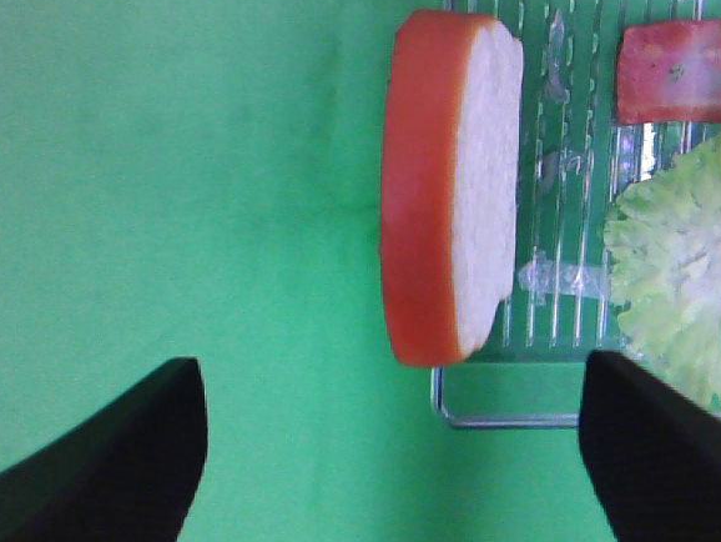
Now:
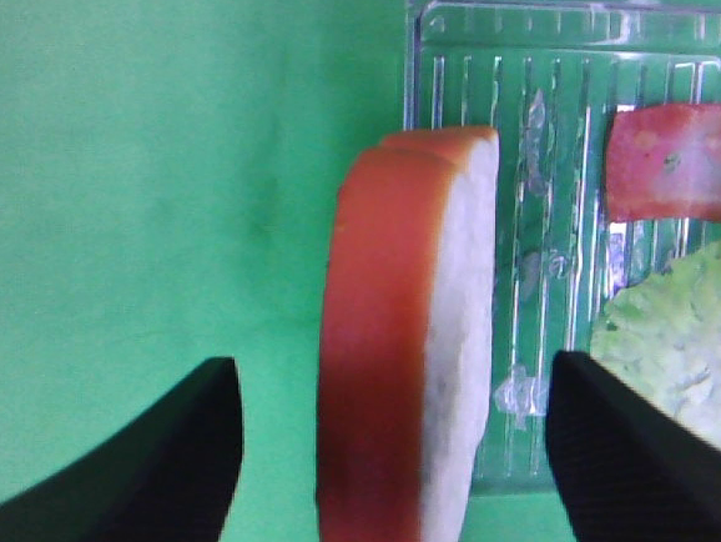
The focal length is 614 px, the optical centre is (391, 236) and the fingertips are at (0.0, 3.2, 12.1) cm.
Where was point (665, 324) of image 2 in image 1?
[669, 212]
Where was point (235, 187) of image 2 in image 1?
[301, 96]
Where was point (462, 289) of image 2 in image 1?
[486, 126]
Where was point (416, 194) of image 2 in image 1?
[449, 41]
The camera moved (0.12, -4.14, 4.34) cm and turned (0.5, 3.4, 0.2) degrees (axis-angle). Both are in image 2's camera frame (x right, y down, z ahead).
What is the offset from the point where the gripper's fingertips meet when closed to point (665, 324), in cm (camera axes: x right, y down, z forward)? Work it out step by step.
In image 1: (669, 212)
Lens distortion: small
Corrected for the turn = (669, 212) rotated by (-0.5, -3.4, -0.2) degrees = (626, 217)
Parallax in y = 217 - 324 = -107 px
Pixels from centre = 217 - 236 = -19 px
Depth = (focal length × move down - pixels from centre × move ahead) / parallax = (614 × (-4.14) - (-19) × 4.34) / (-107) = (-2541.96 - (-82.46)) / (-107) = -2459.5 / (-107) = 23.0 cm
Right of the camera = (x - centre x) × depth / focal length = (665 - 391) × 23.0 / 614 = 10.3 cm
Down from the camera = (y - centre y) × depth / focal length = (324 - 236) × 23.0 / 614 = 3.3 cm
Offset = (right, down, depth) - fingertips = (10.3, 3.3, 23.0) - (0.0, 3.2, 12.1) = (10.3, 0.1, 10.9) cm
Between the fingers? no
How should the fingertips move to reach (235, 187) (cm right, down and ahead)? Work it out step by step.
In image 1: (301, 96)
Lens distortion: small
Corrected for the turn = (301, 96) rotated by (-0.5, -3.4, -0.2) degrees = (263, 101)
Parallax in y = 101 - 187 = -86 px
Pixels from centre = 101 - 236 = -135 px
Depth = (focal length × move down - pixels from centre × move ahead) / parallax = (614 × (-4.14) - (-135) × 4.34) / (-86) = (-2541.96 - (-585.9)) / (-86) = -1956.06 / (-86) = 22.7 cm
Right of the camera = (x - centre x) × depth / focal length = (235 - 391) × 22.7 / 614 = -5.8 cm
Down from the camera = (y - centre y) × depth / focal length = (187 - 236) × 22.7 / 614 = -1.8 cm
Offset = (right, down, depth) - fingertips = (-5.8, -1.8, 22.7) - (0.0, 3.2, 12.1) = (-5.8, -5.0, 10.6) cm
Between the fingers? no
